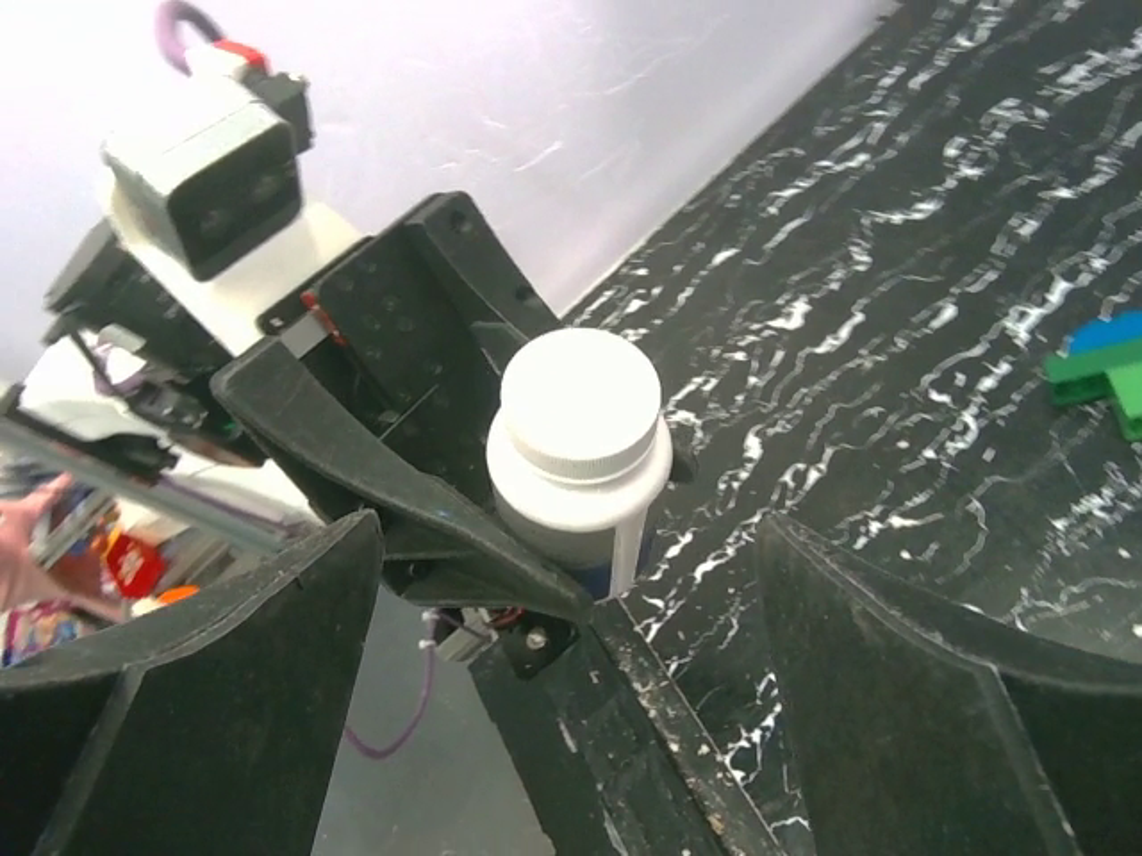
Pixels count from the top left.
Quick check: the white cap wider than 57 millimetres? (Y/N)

N

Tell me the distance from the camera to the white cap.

169 millimetres

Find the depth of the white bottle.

161 millimetres

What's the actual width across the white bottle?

48 millimetres

